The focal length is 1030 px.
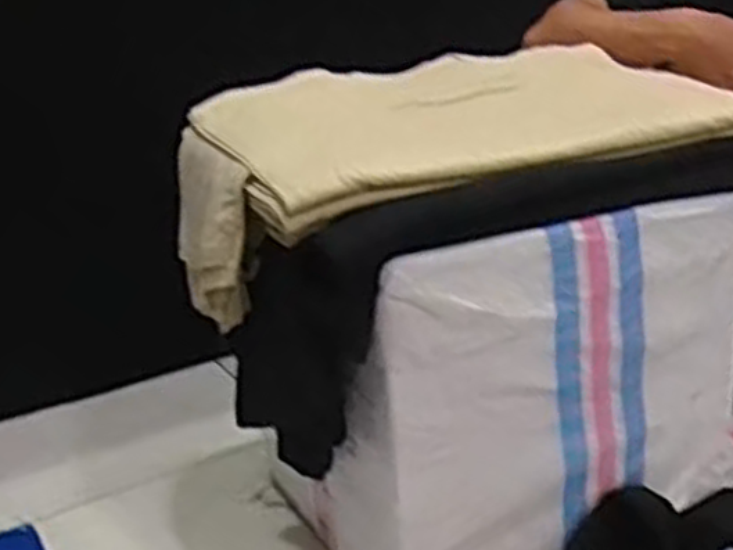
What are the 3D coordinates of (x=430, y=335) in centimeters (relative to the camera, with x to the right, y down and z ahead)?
(5.3, 5.0, 84.7)

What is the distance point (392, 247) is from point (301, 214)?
78 millimetres

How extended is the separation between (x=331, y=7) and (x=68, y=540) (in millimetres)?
1255

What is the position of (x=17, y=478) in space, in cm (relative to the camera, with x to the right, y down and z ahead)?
(-44.5, 26.1, 138.0)

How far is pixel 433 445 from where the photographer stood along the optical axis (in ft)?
2.92

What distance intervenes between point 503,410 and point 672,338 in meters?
0.20

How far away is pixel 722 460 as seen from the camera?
105.4 cm

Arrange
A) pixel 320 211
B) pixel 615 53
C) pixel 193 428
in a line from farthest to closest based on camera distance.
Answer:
1. pixel 193 428
2. pixel 615 53
3. pixel 320 211

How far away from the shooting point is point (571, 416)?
941 mm

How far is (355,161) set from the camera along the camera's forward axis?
2.762ft

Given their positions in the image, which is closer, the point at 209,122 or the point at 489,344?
the point at 489,344

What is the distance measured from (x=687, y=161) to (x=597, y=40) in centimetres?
29.6

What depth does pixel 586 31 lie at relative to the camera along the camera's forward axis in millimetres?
1157

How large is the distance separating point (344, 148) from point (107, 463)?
0.68 meters

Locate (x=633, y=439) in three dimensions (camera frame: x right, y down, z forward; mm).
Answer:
(261, 161, 986)

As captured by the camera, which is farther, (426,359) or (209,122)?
(209,122)

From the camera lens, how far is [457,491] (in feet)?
3.01

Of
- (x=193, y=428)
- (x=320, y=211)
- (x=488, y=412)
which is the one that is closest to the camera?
(x=320, y=211)

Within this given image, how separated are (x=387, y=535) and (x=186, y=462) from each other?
0.46 m

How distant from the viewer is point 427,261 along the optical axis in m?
0.83

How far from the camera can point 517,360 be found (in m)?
0.89

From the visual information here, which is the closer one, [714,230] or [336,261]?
[336,261]

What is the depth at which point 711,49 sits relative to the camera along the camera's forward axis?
1.08m
